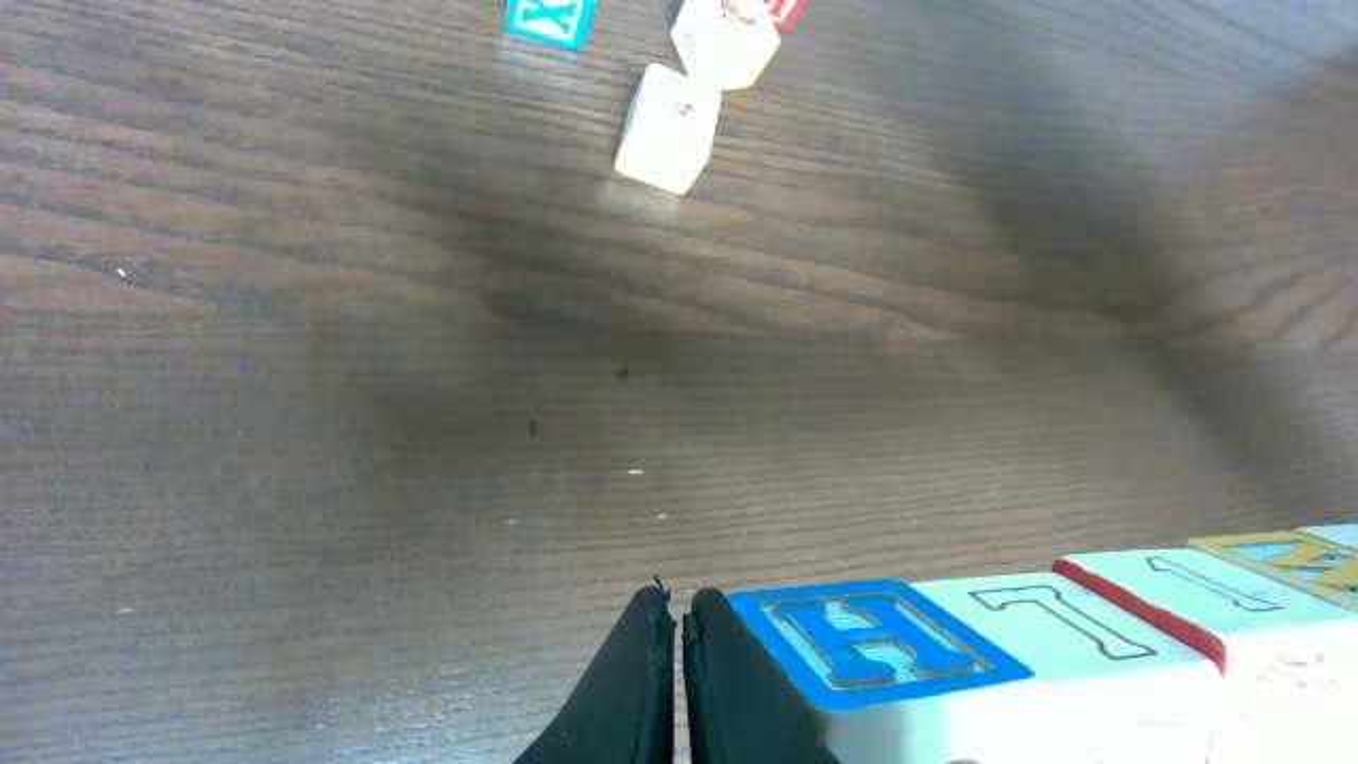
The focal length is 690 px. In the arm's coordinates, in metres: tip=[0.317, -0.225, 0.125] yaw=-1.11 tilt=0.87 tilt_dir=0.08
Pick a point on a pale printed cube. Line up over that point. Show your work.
Pale printed cube: pixel (675, 102)
Going straight down, the gripper lands at: (504, 623)
Error right in the image ≈ 0.038 m
Error up in the image ≈ 0.178 m
Image right, in the arm's axes = (cos(yaw), sin(yaw)) = (cos(-1.11), sin(-1.11)) = (0.445, -0.896)
Image up, in the arm's axes = (-sin(yaw), cos(yaw)) = (0.896, 0.445)
Move = error right · image right + error up · image up = 0.038 · (0.445, -0.896) + 0.178 · (0.896, 0.445) = (0.176, 0.045) m
Goal = tip + move = (0.317, -0.225) + (0.176, 0.045) = (0.493, -0.180) m
Distance to move = √(0.176² + 0.045²) = 0.182 m
Already lined up (within 0.02 m)? 0.182 ≥ 0.02, so no
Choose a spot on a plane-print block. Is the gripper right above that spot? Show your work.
Plane-print block: pixel (1269, 633)
Going straight down, the gripper lands at: (504, 623)
Error right in the image ≈ 0.080 m
Error up in the image ≈ 0.000 m
Image right, in the arm's axes = (cos(yaw), sin(yaw)) = (cos(-1.11), sin(-1.11)) = (0.445, -0.896)
Image up, in the arm's axes = (-sin(yaw), cos(yaw)) = (0.896, 0.445)
Move = error right · image right + error up · image up = 0.080 · (0.445, -0.896) + 0.000 · (0.896, 0.445) = (0.036, -0.072) m
Goal = tip + move = (0.317, -0.225) + (0.036, -0.072) = (0.353, -0.297) m
Distance to move = √(0.036² + (-0.072)²) = 0.080 m
Lined up (within 0.02 m)? 0.080 ≥ 0.02, so no
